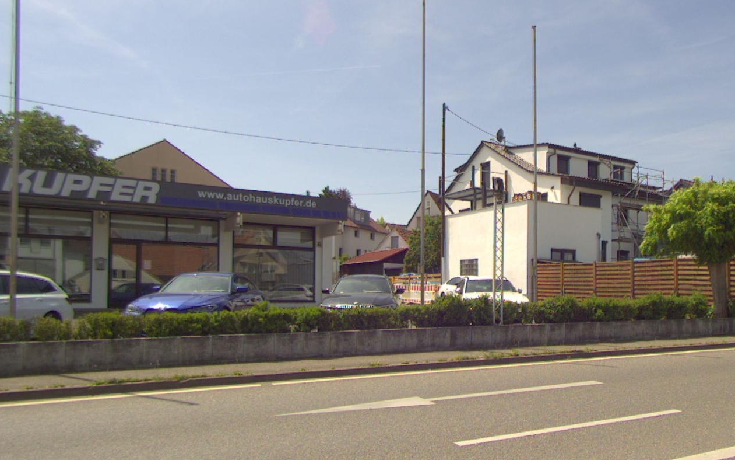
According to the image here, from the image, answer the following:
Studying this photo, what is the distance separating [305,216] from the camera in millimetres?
21994

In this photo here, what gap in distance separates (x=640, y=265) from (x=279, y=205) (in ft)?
43.5

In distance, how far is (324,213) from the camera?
21.2 m

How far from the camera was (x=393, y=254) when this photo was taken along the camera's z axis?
54.3m

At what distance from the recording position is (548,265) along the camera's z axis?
2455 cm

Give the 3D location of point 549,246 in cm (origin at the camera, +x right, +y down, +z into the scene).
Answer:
(869, 70, 2662)

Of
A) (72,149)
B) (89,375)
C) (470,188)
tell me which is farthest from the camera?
(72,149)

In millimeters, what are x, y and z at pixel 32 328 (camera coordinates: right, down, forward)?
(-4880, 1421, 9035)

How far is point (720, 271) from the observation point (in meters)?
17.3

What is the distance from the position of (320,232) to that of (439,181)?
1119cm

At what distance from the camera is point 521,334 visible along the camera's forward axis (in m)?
12.1

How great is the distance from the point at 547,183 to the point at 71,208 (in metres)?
22.4

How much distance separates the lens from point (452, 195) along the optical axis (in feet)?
121

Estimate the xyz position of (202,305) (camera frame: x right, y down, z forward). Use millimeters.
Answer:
(-3139, 1409, 11456)

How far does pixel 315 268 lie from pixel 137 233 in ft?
23.5

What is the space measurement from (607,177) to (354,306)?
24639 mm

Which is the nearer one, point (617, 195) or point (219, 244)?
point (219, 244)

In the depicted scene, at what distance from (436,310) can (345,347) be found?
7.27ft

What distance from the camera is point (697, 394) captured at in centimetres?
678

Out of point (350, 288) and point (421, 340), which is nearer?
point (421, 340)

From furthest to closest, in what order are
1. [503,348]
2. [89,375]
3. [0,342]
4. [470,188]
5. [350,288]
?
1. [470,188]
2. [350,288]
3. [503,348]
4. [0,342]
5. [89,375]

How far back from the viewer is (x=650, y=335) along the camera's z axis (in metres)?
12.9

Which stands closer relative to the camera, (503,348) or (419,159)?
(503,348)
